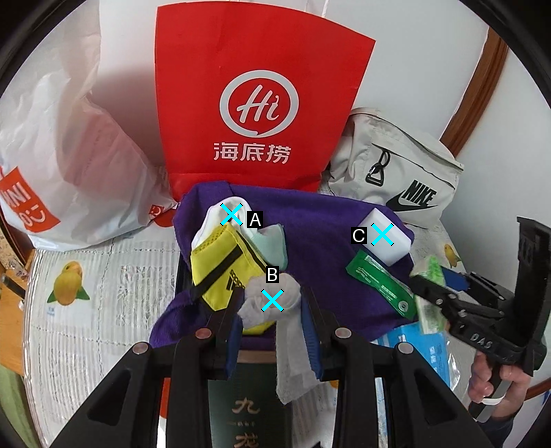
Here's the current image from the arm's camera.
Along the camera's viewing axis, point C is 27.5 centimeters out.
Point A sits 22.1 centimeters from the camera.
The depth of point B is 11.3 centimeters.
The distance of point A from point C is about 21.0 centimeters.
